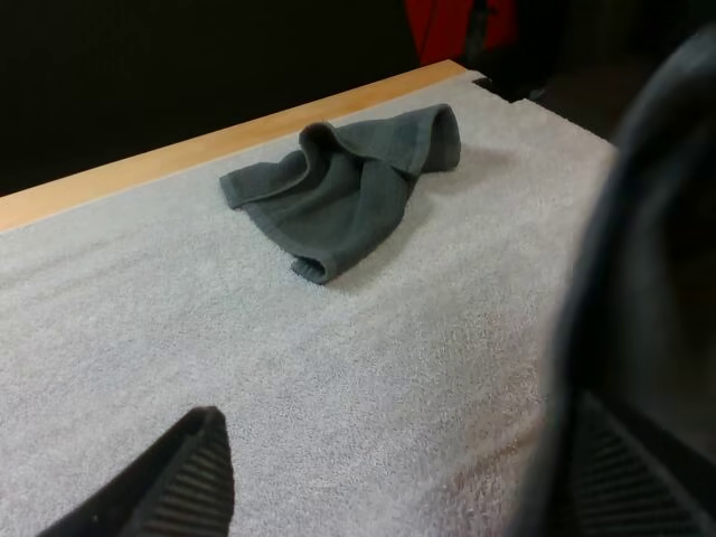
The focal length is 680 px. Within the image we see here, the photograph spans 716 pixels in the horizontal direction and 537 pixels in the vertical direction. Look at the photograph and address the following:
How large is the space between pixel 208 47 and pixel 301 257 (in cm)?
43.2

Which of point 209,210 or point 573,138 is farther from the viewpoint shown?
point 573,138

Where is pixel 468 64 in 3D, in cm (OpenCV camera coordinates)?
(12.9, -29.2, 92.3)

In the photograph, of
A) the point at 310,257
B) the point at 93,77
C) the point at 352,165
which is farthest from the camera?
the point at 93,77

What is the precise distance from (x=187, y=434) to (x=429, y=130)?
0.589 metres

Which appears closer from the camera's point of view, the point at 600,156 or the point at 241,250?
the point at 241,250

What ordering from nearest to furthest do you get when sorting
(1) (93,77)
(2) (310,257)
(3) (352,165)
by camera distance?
(2) (310,257), (3) (352,165), (1) (93,77)

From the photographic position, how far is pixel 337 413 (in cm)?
48.3

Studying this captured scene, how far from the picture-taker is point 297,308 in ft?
1.833

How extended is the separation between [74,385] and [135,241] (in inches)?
6.43

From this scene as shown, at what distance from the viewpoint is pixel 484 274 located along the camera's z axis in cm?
59.4

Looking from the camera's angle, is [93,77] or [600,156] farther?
[93,77]

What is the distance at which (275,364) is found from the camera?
514mm

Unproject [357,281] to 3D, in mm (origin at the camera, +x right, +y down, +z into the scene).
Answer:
(-13, 0, 584)

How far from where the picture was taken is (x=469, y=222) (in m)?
0.650

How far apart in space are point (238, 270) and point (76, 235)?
155mm

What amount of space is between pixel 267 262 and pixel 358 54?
0.495m

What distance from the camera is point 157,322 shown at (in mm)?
542

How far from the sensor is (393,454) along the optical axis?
18.08 inches

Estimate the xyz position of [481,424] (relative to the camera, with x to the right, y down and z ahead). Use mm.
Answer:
(76, 101, 479)

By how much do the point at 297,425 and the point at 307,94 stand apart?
2.002 ft

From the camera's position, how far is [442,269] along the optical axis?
59.9 cm

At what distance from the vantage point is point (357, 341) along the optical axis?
0.533 meters
